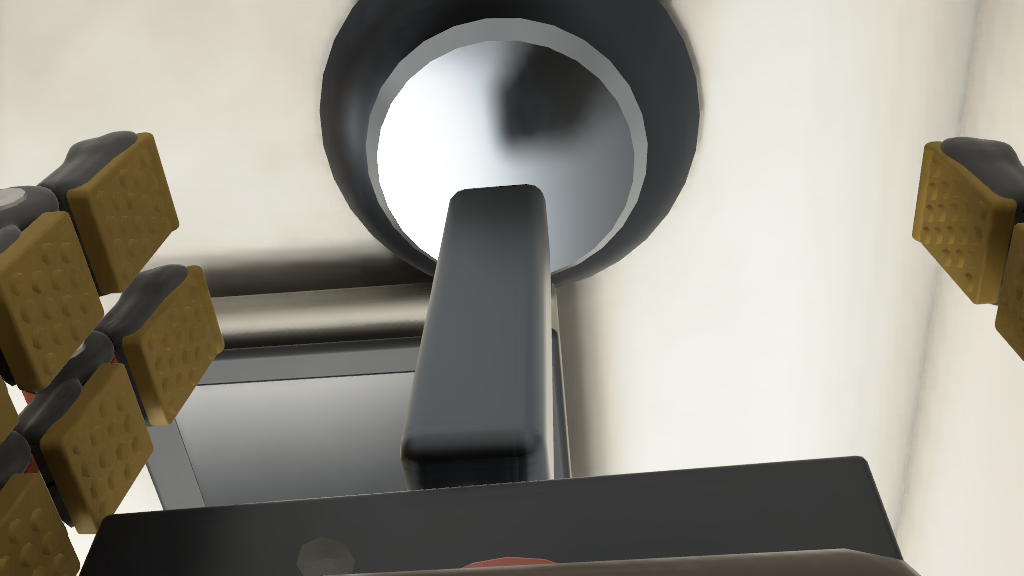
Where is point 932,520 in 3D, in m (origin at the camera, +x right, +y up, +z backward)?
(0.141, -0.078, -0.310)

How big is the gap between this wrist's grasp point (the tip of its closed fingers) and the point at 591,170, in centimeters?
7.9

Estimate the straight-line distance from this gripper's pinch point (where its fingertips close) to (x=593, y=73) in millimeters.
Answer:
76

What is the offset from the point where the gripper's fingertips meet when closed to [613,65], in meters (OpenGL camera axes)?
(0.020, 0.043, -0.067)

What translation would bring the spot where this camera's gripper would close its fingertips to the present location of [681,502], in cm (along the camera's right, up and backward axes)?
(1.7, -4.2, 4.5)

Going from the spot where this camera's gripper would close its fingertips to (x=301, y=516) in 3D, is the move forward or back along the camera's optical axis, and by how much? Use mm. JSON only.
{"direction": "back", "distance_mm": 38}

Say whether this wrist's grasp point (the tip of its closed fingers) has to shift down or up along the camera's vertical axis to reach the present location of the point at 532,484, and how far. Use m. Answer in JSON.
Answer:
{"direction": "down", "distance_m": 0.041}

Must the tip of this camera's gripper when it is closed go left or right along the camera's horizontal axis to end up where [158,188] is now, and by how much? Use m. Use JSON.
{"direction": "left", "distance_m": 0.068}

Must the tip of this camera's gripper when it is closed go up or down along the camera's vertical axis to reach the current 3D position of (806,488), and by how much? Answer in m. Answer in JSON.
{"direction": "down", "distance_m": 0.040}

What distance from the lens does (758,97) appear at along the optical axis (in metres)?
0.265

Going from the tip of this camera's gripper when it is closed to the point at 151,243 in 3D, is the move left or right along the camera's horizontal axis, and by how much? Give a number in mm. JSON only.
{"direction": "left", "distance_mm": 67}

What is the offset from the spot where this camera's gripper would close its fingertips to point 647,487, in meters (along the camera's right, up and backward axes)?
(0.013, -0.041, 0.042)

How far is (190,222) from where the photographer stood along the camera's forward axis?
0.291 meters

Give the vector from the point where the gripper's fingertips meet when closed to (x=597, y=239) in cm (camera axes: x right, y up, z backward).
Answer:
(1.8, 0.0, -8.6)

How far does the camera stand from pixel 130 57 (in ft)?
0.868

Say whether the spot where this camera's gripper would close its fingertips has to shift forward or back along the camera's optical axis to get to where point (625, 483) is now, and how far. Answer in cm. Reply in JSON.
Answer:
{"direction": "back", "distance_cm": 4.1}

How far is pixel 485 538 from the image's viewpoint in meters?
0.123

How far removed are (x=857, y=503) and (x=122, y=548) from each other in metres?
0.101
